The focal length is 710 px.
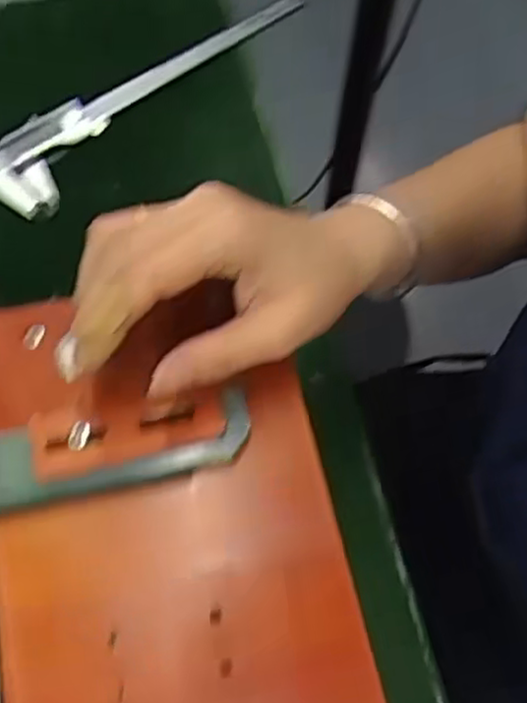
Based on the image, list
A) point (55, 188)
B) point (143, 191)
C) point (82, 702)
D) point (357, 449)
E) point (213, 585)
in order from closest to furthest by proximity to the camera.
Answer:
point (82, 702) < point (213, 585) < point (357, 449) < point (55, 188) < point (143, 191)

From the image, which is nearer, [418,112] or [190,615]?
[190,615]

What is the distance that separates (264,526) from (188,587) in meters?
0.040

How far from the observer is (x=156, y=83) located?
54.0 cm

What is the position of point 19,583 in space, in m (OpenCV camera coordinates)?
(-0.097, 0.092, 0.273)

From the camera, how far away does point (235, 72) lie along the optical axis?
0.560m

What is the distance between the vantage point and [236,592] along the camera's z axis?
0.920 ft

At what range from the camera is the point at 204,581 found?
11.10 inches

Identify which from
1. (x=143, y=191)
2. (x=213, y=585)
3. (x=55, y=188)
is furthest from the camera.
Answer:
(x=143, y=191)

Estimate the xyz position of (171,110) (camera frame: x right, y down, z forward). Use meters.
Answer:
(-0.068, -0.176, 0.538)

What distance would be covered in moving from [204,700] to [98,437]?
112mm

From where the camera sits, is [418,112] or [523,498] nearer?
[523,498]

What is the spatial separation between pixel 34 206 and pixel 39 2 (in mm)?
208

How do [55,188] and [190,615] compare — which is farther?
[55,188]

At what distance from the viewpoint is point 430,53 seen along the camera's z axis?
2.467ft

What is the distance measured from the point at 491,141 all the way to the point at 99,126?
0.270 meters

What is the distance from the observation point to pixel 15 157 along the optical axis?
0.501 meters

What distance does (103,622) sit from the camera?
0.887 feet

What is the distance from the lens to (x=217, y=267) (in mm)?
272

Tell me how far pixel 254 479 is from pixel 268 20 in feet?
1.354

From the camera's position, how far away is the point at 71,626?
269 mm

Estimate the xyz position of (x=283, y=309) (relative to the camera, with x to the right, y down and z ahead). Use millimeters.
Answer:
(8, -17, 287)

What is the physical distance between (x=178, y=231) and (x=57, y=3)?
0.416m
